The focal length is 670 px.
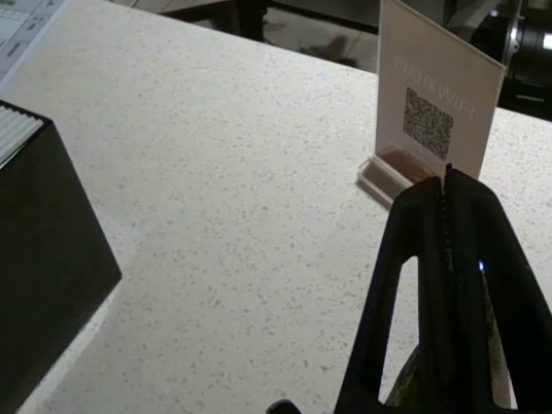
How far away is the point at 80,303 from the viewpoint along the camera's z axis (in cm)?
46.7

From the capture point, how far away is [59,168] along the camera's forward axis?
0.403 metres

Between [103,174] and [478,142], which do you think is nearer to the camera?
[478,142]

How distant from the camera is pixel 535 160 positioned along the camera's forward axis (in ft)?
1.757

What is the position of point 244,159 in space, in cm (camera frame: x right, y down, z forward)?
(-2.4, -3.9, 56.2)

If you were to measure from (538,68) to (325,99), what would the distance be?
80.8cm

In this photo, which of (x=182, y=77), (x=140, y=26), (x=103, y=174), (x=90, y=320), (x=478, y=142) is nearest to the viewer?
(x=478, y=142)

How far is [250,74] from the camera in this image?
0.627 meters

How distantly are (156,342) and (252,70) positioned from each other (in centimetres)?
27.8

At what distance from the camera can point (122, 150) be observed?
0.583 metres

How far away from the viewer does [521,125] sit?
56.3 centimetres

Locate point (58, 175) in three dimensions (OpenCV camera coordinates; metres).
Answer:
(-0.121, -0.018, 0.403)

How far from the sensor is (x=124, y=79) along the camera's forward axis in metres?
0.644

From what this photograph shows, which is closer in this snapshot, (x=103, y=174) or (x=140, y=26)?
(x=103, y=174)

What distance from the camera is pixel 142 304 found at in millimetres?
488

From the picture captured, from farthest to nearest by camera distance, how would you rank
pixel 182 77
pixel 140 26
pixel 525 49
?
1. pixel 525 49
2. pixel 140 26
3. pixel 182 77

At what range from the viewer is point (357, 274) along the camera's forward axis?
19.08 inches

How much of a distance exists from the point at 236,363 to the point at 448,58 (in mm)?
244

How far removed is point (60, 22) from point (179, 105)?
18.6cm

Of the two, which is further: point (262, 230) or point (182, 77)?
point (182, 77)

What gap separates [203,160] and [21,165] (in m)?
0.203

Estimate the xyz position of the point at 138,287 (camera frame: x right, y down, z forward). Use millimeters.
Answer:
(-96, 58, 495)

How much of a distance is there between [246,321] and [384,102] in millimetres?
188
